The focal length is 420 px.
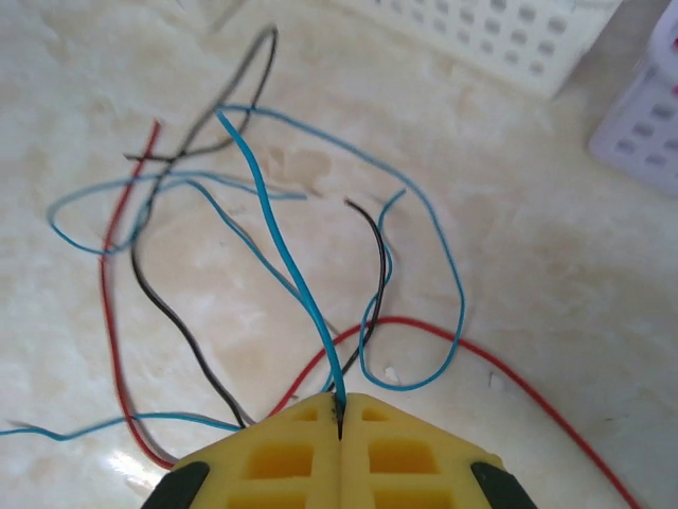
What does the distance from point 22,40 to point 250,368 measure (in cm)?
29.7

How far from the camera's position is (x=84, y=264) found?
9.75 inches

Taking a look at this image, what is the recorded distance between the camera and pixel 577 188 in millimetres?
225

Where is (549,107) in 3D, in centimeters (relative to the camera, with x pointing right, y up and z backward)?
(12.1, 8.8, -23.9)

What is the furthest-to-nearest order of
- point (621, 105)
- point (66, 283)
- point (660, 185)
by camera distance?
point (66, 283)
point (660, 185)
point (621, 105)

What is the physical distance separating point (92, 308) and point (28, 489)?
9.7 cm

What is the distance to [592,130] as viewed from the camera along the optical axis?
0.23 m

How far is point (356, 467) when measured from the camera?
0.205 ft

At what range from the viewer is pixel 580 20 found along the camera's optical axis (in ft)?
0.58

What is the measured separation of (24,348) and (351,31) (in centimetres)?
27.7

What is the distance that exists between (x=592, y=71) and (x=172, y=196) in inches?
10.26

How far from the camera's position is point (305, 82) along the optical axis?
0.26 meters

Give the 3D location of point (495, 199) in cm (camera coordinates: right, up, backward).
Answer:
(8.6, 3.3, -22.9)

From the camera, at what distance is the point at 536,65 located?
0.22 m

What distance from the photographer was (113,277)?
0.24m

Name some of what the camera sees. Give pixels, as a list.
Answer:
- black cable (170, 309)
- blue cable (281, 244)
- red cable (111, 318)

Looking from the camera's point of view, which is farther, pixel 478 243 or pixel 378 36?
pixel 378 36

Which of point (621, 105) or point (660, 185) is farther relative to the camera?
point (660, 185)
